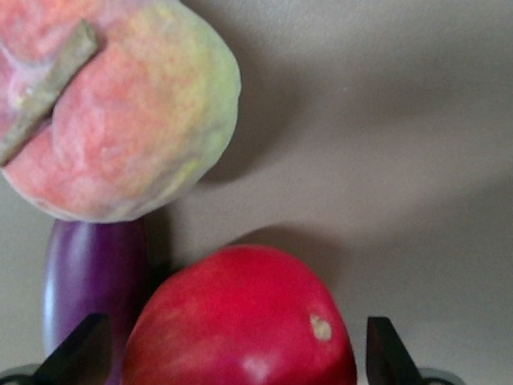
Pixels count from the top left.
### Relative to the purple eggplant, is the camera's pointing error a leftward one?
No

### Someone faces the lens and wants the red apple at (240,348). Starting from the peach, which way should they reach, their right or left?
Left

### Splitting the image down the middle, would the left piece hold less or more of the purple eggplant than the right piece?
More

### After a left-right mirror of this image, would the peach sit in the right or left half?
Right

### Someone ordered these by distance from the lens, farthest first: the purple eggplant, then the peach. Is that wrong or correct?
Correct

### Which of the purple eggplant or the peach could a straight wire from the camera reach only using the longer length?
The purple eggplant

